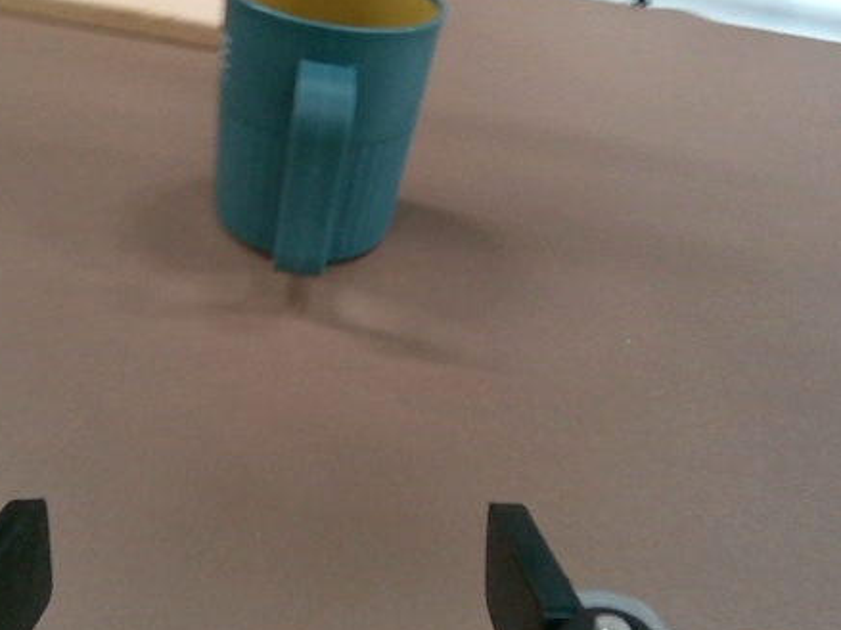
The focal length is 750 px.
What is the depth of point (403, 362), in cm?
25.5
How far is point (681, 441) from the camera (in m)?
0.243
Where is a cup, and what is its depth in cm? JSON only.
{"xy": [328, 41], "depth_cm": 23.5}
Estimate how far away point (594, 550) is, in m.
0.203
